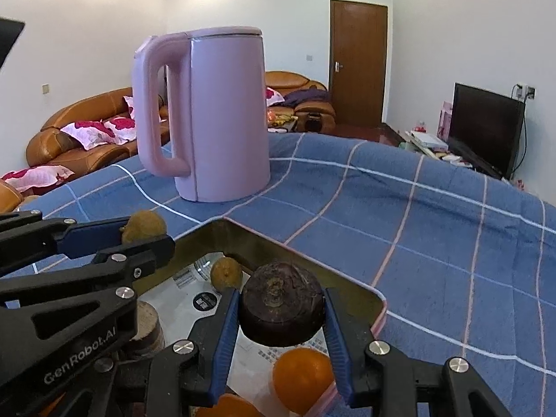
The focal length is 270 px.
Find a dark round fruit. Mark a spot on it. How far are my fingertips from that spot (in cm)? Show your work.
Where the fingertips would meet: pixel (280, 299), depth ~ 12.9 cm
Dark round fruit: pixel (281, 312), depth ~ 10.5 cm
Forward = object depth - fingertip depth = 10.5 - 12.9 = -2.4 cm
Right of the fingertips ~ 0.0 cm
Down from the fingertips ~ -0.2 cm
Total distance = sqrt(forward**2 + right**2 + down**2) = sqrt((-2.4)**2 + 0.0**2 + (-0.2)**2) = 2.4 cm
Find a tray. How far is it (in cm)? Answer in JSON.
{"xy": [254, 250], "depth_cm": 21.0}
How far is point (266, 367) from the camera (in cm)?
15.4
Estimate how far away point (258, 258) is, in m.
0.211
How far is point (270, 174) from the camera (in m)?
0.399
